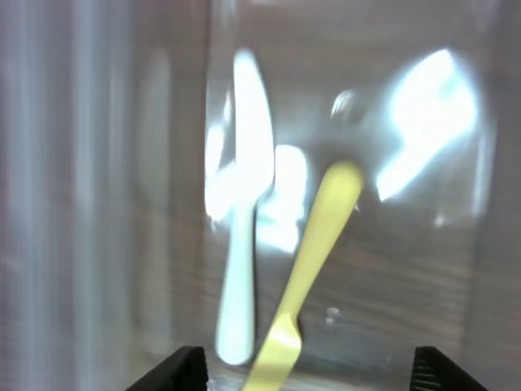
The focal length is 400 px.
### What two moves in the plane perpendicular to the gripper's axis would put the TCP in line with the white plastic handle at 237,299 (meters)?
left by 0.038 meters; down by 0.068 meters

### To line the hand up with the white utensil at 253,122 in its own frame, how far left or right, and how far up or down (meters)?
left by 0.027 meters; up by 0.030 meters

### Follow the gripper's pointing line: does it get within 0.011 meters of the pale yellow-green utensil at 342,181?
no

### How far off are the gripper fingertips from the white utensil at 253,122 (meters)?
0.155 meters

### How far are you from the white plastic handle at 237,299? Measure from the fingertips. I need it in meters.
0.145 meters

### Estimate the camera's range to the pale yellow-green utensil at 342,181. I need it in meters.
0.219 meters

